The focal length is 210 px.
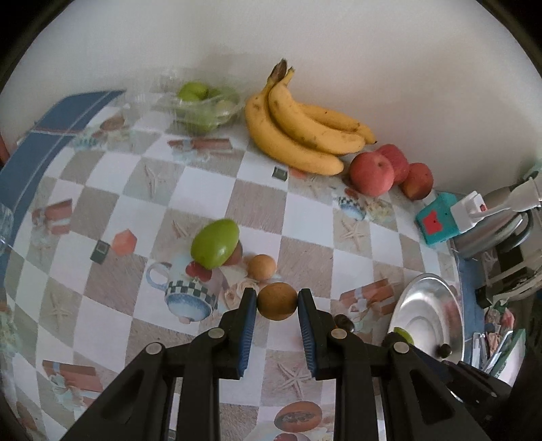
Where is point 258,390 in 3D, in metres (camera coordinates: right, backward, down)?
(-0.015, -0.157, 0.142)

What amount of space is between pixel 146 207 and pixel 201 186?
69mm

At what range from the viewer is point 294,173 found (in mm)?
281

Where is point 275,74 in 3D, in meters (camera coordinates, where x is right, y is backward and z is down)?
(0.002, -0.228, -0.233)

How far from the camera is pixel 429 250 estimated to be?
31.6 centimetres

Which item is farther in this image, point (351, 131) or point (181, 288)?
point (351, 131)

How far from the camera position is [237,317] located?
0.285 feet

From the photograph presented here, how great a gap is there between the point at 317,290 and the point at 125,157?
29.5 cm

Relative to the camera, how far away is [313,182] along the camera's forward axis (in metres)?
0.28

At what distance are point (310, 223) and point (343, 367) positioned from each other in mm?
203

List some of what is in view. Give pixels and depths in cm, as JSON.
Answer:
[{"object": "bench", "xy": [210, 190], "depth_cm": 22.8}, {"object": "brown fruit", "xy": [277, 301], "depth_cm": 11.6}]

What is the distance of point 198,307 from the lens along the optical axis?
177 millimetres

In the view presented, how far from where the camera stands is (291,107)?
236 mm

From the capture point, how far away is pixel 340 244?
9.88 inches

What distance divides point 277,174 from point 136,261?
0.20 meters

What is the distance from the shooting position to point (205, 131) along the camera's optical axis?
255mm

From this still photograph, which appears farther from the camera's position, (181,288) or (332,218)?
(332,218)
